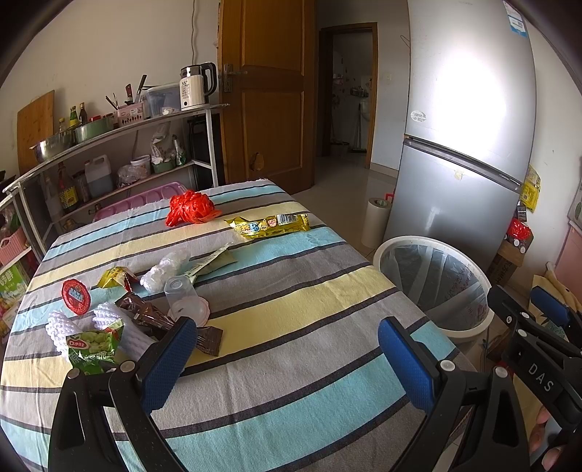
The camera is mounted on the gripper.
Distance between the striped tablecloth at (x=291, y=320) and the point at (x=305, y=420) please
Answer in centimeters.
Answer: It comes to 9.6 centimeters.
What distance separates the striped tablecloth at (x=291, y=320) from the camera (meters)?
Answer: I'd estimate 0.202 meters.
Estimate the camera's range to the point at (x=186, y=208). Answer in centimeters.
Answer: Somewhere near 31.9 centimeters.
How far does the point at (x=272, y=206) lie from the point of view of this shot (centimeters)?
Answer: Roughly 39.5 centimeters.
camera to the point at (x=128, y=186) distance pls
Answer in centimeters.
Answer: The point at (x=128, y=186) sits about 96.0 centimeters away.
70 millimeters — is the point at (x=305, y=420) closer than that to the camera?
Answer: No.
